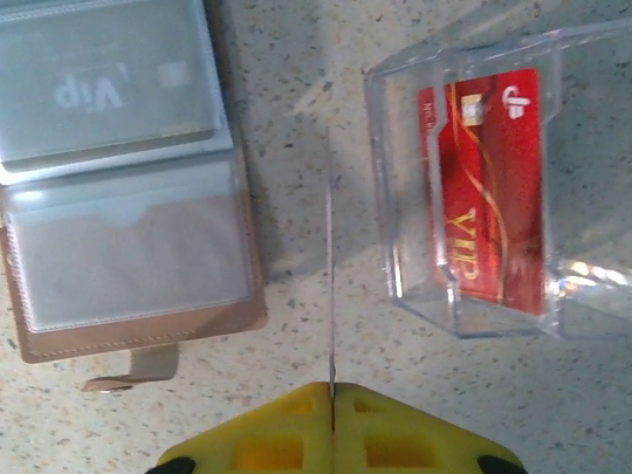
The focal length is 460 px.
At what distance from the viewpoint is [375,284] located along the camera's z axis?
212 mm

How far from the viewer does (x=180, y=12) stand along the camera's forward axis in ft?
0.560

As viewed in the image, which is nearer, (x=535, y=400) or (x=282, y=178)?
(x=282, y=178)

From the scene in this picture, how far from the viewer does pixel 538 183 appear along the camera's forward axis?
0.487ft

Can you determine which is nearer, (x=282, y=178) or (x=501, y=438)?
(x=282, y=178)

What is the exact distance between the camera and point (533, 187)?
0.150 m

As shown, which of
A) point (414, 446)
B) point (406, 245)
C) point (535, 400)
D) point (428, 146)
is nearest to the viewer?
point (414, 446)

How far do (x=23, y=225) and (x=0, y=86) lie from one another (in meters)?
0.054

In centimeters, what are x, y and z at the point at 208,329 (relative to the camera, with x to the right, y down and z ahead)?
(-4.4, 3.8, 19.1)

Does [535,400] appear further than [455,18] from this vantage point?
Yes

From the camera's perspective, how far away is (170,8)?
0.170 metres

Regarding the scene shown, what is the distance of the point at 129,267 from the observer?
0.189m

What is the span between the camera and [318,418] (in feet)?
0.242

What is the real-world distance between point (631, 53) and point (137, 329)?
240 mm

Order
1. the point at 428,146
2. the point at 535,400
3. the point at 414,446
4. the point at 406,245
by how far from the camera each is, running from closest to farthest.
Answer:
the point at 414,446 < the point at 428,146 < the point at 406,245 < the point at 535,400

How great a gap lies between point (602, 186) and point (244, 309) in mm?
169

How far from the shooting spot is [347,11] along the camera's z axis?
185 mm

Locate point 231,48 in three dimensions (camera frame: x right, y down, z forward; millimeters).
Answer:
(-35, -77, 188)

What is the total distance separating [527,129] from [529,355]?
12.5 centimetres

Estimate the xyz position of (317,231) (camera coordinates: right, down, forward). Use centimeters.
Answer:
(0.1, -0.3, 20.6)

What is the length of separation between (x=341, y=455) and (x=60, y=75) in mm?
176

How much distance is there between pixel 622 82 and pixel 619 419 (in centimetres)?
16.9

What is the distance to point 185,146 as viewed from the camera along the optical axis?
18.3cm
